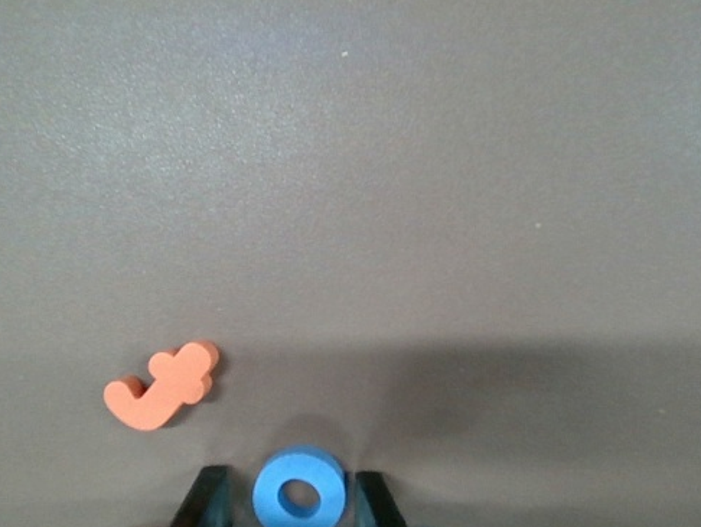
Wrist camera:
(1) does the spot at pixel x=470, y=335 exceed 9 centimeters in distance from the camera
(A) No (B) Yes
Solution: (B) Yes
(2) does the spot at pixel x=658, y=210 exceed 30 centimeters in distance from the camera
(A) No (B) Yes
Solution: (A) No
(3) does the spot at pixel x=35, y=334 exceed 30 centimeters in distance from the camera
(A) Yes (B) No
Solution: (B) No
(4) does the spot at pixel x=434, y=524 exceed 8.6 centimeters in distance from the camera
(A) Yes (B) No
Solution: (A) Yes
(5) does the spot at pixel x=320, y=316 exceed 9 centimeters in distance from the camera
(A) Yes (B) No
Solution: (A) Yes
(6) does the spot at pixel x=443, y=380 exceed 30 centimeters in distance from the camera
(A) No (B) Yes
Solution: (A) No
